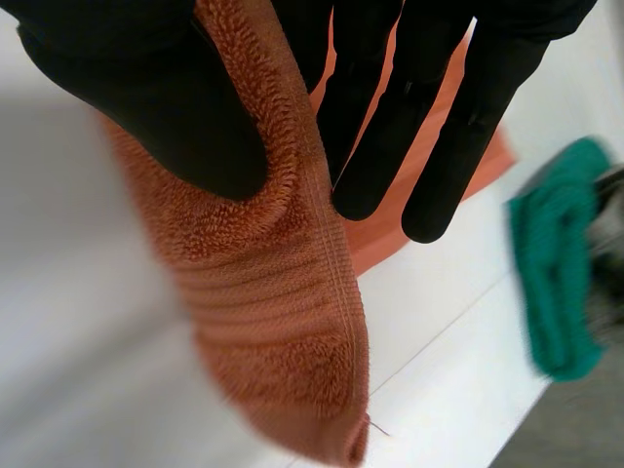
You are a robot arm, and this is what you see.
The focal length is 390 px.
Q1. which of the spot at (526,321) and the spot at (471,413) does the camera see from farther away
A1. the spot at (526,321)

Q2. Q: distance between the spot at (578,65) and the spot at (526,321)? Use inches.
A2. approx. 12.7 inches

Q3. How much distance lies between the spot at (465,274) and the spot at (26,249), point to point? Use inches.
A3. approx. 11.1 inches

